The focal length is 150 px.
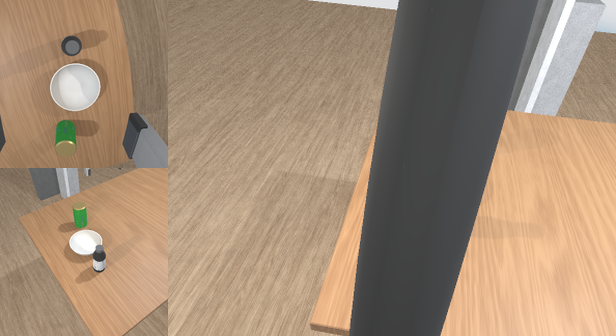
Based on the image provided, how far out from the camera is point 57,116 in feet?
1.71

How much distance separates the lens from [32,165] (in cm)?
58.6

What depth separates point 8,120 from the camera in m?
0.51

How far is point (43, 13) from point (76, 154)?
535 mm

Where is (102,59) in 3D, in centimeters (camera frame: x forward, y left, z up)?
(47.8, -5.9, 7.5)

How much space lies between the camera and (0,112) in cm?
49.1

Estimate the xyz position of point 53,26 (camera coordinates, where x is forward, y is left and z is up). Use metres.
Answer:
(0.428, 0.087, 0.170)

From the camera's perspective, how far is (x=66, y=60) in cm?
46.5

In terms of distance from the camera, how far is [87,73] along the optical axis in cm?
46.9

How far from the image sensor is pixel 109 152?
23.75 inches

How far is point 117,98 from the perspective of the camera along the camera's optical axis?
0.53m

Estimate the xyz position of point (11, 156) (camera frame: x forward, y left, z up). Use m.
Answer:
(0.559, 0.302, -0.310)

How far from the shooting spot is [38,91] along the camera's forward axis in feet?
1.59
